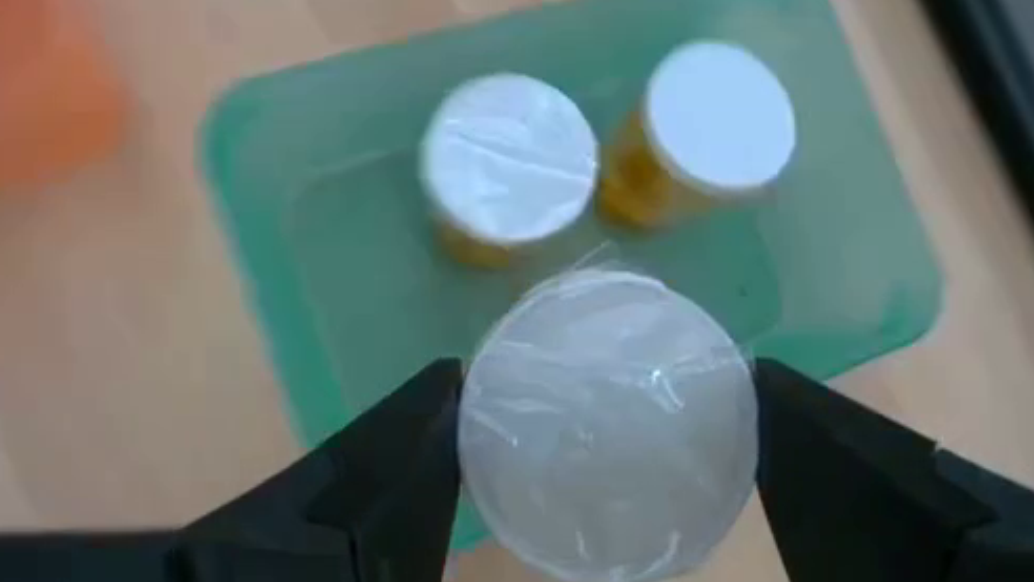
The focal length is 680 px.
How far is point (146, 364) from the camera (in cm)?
21.2
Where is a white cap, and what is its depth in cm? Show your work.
Position in the image: (511, 143)
Opposite edges: (421, 159), (595, 159)
Size in the image = 595 - 421 = 174 px
Real size: about 4.5 cm
Distance from the camera = focal length * real size / size in the image = 680 * 4.5 / 174 = 17.6 cm
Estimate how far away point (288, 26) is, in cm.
23.6
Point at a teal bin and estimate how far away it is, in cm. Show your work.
Position in the image: (805, 267)
Opposite edges: (253, 300), (884, 139)
Size in the image = sqrt((884 - 253)^2 + (300 - 139)^2) = 651 px
Real size: about 25.4 cm
Distance from the camera = focal length * real size / size in the image = 680 * 25.4 / 651 = 26.5 cm
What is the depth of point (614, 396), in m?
0.097
